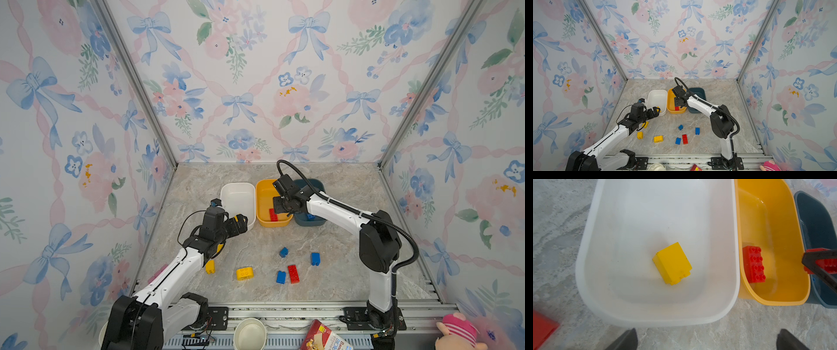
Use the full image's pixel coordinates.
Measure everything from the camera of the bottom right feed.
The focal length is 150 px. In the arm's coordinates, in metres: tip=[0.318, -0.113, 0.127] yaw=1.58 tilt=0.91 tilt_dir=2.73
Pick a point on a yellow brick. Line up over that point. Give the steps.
Yellow brick: at (673, 264)
Where the gripper would land: (679, 329)
Offset right in the picture ≈ -0.001 m
Offset up in the picture ≈ 0.065 m
Picture right, in the arm's axes = (cos(yaw), sin(yaw)) = (cos(1.58), sin(1.58)) = (-0.009, 1.000)
Picture up, in the arm's axes = (-sin(yaw), cos(yaw)) = (-1.000, -0.009)
Move = offset right × picture right + offset up × picture up = -0.001 × (-0.009, 1.000) + 0.065 × (-1.000, -0.009) = (-0.065, -0.002) m
Goal = tip + move = (0.318, -0.113) + (-0.065, -0.002) = (0.253, -0.115) m
Distance to move = √((-0.065)² + (-0.002)²) = 0.065 m
Lined up before moving (within 0.02 m)? 0.065 ≥ 0.02, so no
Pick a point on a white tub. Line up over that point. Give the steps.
White tub: at (587, 259)
Where the gripper would land: (679, 329)
Offset right in the picture ≈ -0.081 m
Offset up in the picture ≈ 0.053 m
Picture right, in the arm's axes = (cos(yaw), sin(yaw)) = (cos(1.58), sin(1.58)) = (-0.009, 1.000)
Picture up, in the arm's axes = (-sin(yaw), cos(yaw)) = (-1.000, -0.009)
Move = offset right × picture right + offset up × picture up = -0.081 × (-0.009, 1.000) + 0.053 × (-1.000, -0.009) = (-0.052, -0.081) m
Goal = tip + move = (0.318, -0.113) + (-0.052, -0.081) = (0.266, -0.194) m
Distance to move = √((-0.052)² + (-0.081)²) = 0.096 m
Lined up before moving (within 0.02 m)? 0.096 ≥ 0.02, so no
